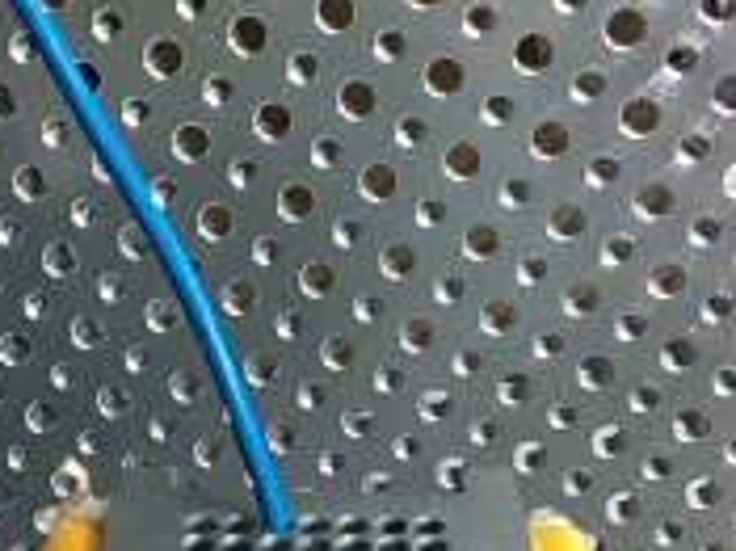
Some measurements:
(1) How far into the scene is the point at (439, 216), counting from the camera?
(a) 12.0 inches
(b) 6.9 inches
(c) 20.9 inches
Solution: a
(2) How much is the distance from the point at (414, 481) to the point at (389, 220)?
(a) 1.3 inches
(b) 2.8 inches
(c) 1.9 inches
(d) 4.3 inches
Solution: b
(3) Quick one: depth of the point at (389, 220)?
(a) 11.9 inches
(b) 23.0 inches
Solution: a
